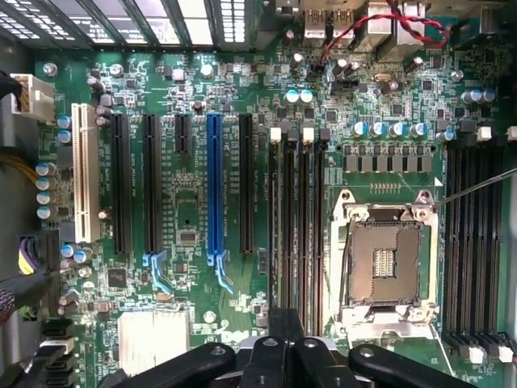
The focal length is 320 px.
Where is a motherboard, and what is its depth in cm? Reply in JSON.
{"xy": [220, 189], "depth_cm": 20.9}
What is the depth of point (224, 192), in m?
0.214
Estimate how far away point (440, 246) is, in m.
0.224
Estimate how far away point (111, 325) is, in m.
0.214
